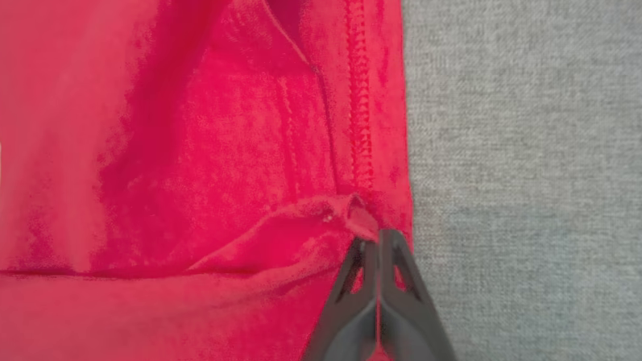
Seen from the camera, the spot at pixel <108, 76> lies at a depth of 13.0 cm.
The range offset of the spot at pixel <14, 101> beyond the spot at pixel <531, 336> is 4.0 cm.
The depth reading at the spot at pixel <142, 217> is 13.8 cm.
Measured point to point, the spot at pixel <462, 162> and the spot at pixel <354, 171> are 3.2 cm apart.
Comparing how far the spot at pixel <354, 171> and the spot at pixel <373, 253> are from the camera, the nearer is the spot at pixel <373, 253>.
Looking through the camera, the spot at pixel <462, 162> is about 11.4 cm away.
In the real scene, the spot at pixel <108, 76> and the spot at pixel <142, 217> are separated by 4.5 cm, point to point.
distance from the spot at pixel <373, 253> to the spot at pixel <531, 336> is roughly 5.9 cm
